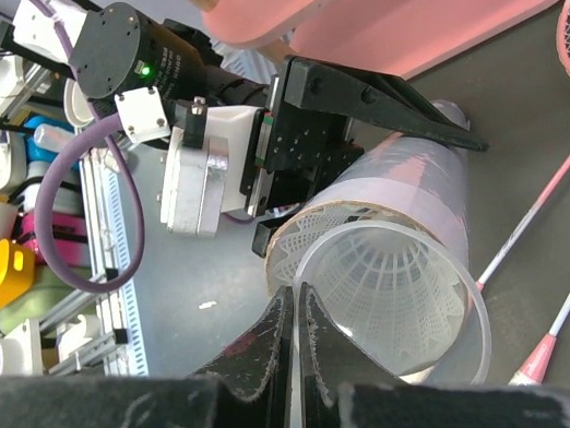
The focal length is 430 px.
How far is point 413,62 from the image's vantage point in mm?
506

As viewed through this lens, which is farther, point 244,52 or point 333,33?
point 244,52

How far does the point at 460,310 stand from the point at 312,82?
131 mm

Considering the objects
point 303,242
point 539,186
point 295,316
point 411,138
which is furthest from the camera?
point 539,186

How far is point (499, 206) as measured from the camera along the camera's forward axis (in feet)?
1.450

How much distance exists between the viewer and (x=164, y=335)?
0.724 meters

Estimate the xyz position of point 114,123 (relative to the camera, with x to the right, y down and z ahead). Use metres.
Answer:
(-0.073, -0.039, 0.189)

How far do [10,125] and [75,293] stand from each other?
116.4cm

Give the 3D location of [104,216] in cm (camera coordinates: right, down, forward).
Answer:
(-36.7, 0.7, 89.1)

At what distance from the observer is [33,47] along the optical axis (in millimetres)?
455

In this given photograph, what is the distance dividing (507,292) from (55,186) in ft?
1.345

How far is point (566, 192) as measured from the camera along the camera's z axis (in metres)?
0.406

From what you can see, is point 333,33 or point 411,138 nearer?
point 411,138

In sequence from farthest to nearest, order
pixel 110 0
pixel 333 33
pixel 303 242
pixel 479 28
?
pixel 110 0
pixel 333 33
pixel 479 28
pixel 303 242

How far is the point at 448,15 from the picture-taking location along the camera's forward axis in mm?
489

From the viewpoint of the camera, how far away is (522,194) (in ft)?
1.410

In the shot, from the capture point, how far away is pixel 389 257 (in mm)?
164

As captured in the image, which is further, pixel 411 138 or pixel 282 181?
pixel 282 181

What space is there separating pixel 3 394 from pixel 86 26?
0.270 metres

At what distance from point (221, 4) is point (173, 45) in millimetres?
260

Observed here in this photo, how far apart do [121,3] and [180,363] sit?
0.576 m

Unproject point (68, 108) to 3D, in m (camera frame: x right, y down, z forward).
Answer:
(-0.436, -0.211, 0.892)

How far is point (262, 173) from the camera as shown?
24.4 cm
